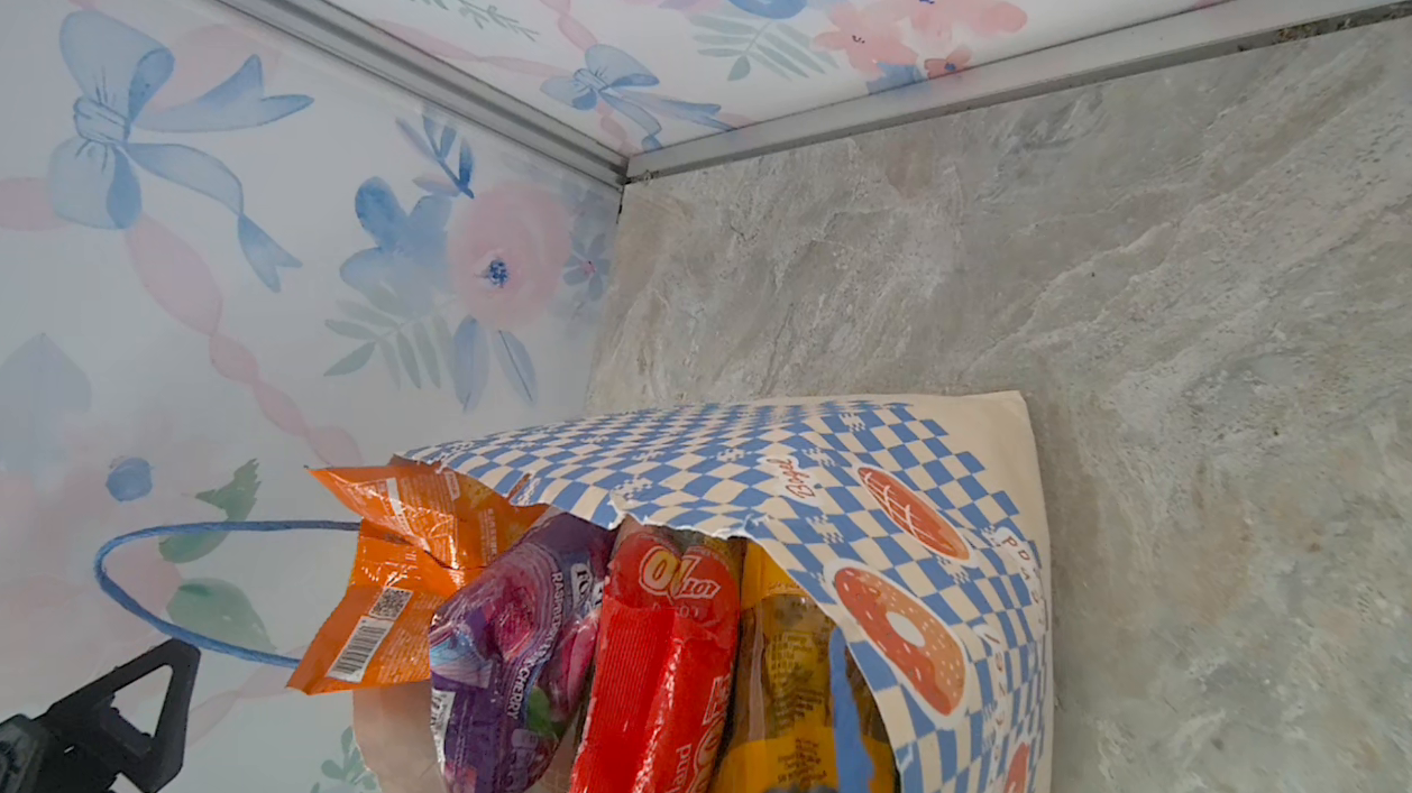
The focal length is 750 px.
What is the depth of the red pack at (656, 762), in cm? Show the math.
Actual size ≈ 4.6 cm
Edges: (580, 744), (710, 775)
Size in the image = √((710 − 580)² + (775 − 744)²) = 134 px
Depth = focal length × actual size ÷ size in the image = 750 × 4.6 ÷ 134 = 25.7 cm
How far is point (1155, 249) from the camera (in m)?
0.405
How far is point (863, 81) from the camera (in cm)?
58.0
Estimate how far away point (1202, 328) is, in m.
0.382
